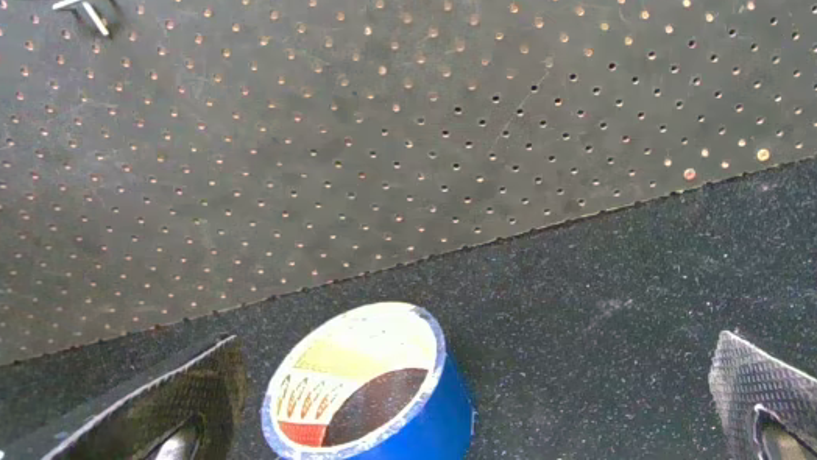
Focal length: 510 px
Prompt: Of the blue tape roll at (427, 434) or the metal hook at (70, 2), which one would someone be wrong to call the one on the right in this photo?
[A] the metal hook
[B] the blue tape roll
Response: A

Prompt: Poking the metal hook at (70, 2) so it moves away from the image's vertical centre line: right or left side?
[A] left
[B] right
Response: B

Prompt: Scanning the photo from top to bottom, which of the metal hook at (70, 2) or the blue tape roll at (427, 434) would you reach last?
[A] the blue tape roll
[B] the metal hook
Response: A

